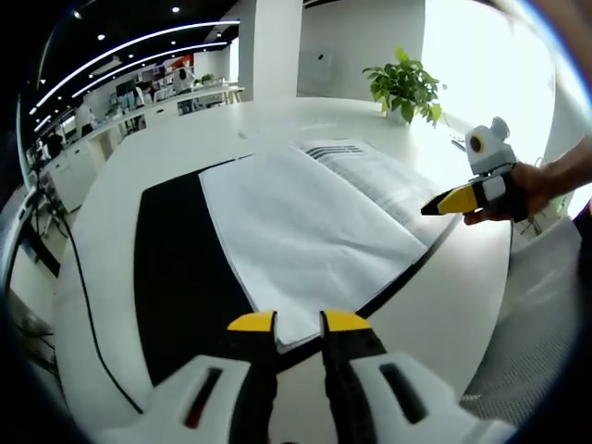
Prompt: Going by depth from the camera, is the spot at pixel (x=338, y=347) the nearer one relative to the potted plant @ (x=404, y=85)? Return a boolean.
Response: True

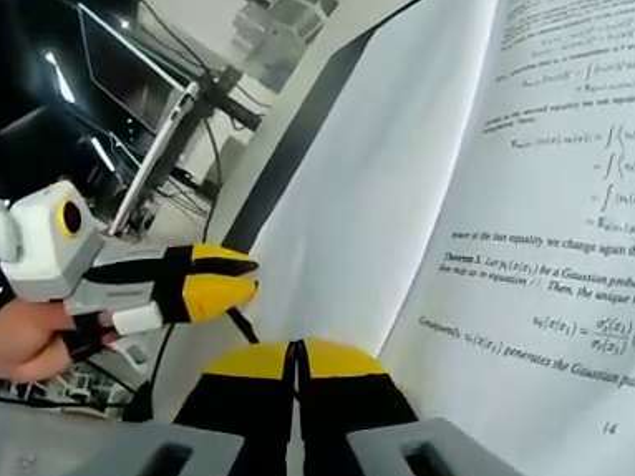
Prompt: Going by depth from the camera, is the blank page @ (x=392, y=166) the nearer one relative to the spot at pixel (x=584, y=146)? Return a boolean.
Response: False

